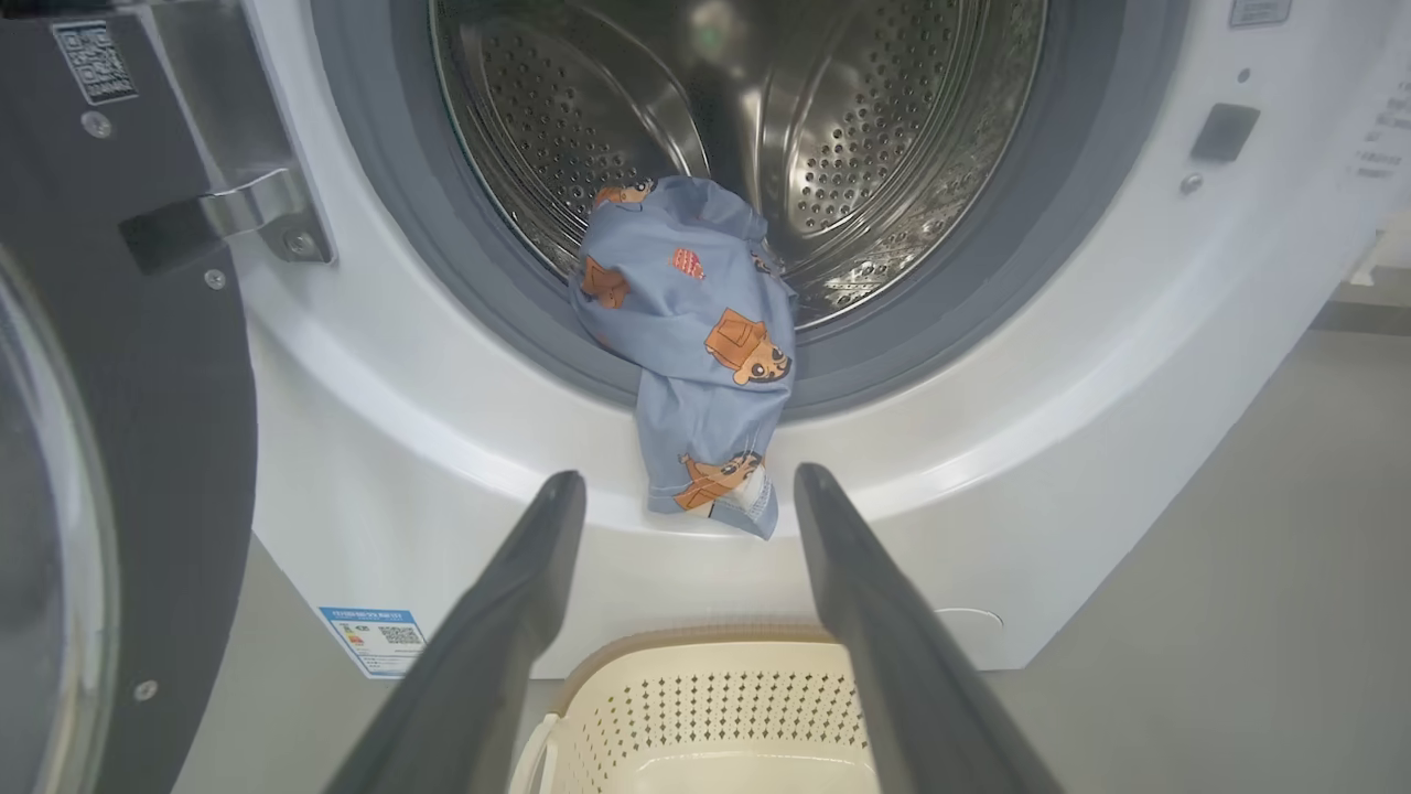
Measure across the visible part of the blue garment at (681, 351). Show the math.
Actual size ≈ 20.7 cm
Opposite edges: (679, 510), (684, 176)
Size in the image = √((684 - 679)² + (510 - 176)²) = 334 px
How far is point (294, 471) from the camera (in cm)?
29.7
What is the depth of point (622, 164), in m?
0.571
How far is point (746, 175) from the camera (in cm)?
56.4
